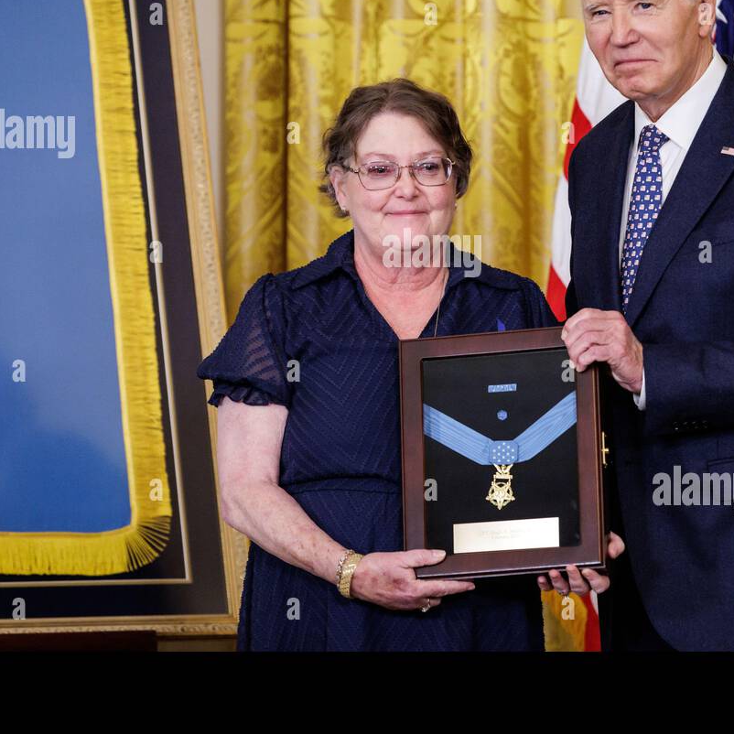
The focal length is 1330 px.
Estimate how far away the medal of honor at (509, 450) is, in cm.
223.8
